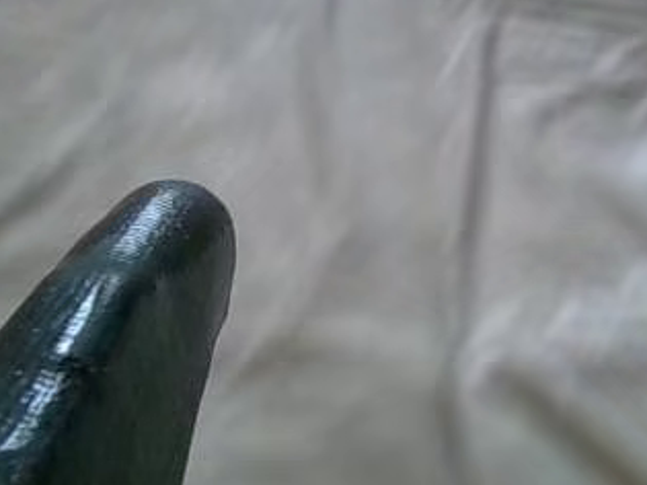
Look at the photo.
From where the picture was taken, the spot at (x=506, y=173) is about 0.599 m away.
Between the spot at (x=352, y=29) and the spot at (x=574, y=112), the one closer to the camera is the spot at (x=574, y=112).
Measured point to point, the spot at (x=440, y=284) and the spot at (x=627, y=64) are 0.326 m apart.
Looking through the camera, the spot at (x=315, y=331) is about 0.497 m away.
